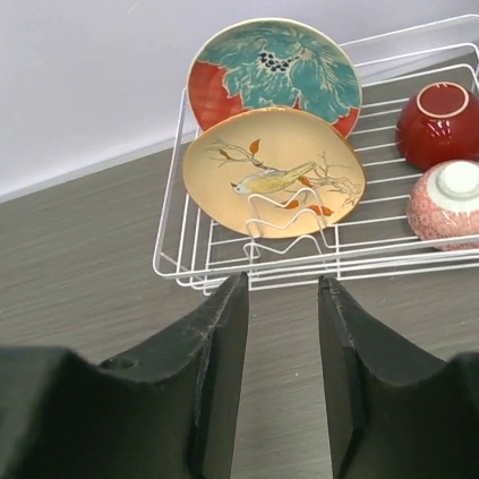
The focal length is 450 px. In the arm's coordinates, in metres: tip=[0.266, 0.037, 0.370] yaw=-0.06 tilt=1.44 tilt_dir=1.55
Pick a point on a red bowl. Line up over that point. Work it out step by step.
Red bowl: pixel (441, 123)
Spot straight below the gripper: (389, 434)
Offset right in the image: about 0.104 m
Offset up in the image: about 0.319 m
Image right, in the arm's axes = (cos(yaw), sin(yaw)) = (cos(-0.06), sin(-0.06)) = (0.998, -0.060)
Image up, in the arm's axes = (-sin(yaw), cos(yaw)) = (0.060, 0.998)
Move = offset right * image right + offset up * image up = 0.104 * (0.998, -0.060) + 0.319 * (0.060, 0.998) = (0.123, 0.312) m
Goal = tip + move = (0.266, 0.037) + (0.123, 0.312) = (0.389, 0.349) m
Distance to move = sqrt(0.123^2 + 0.312^2) = 0.335 m
Lined up already (within 0.02 m)? 0.335 >= 0.02, so no
